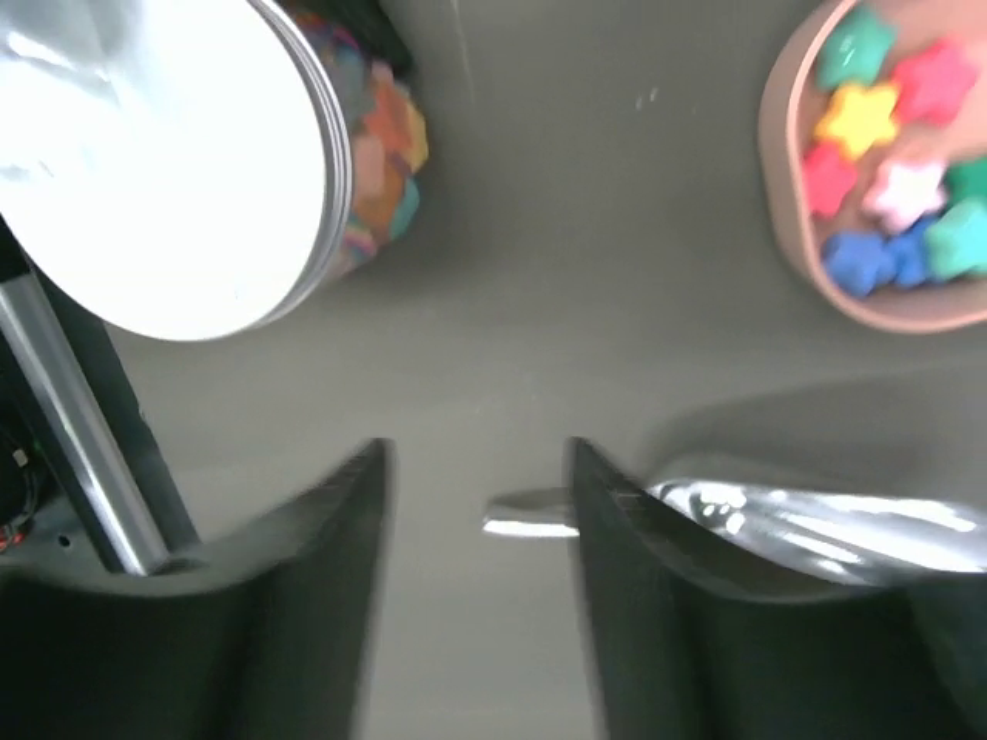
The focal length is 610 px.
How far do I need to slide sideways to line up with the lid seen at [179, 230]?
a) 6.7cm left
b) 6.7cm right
a
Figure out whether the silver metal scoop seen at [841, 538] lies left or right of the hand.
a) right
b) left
a
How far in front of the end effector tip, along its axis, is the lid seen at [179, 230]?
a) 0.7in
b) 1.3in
b
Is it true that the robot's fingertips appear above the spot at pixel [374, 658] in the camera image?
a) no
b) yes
b
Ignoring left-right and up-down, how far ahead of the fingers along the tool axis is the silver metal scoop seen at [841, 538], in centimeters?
0.6cm
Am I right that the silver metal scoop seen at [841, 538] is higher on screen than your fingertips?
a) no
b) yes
a
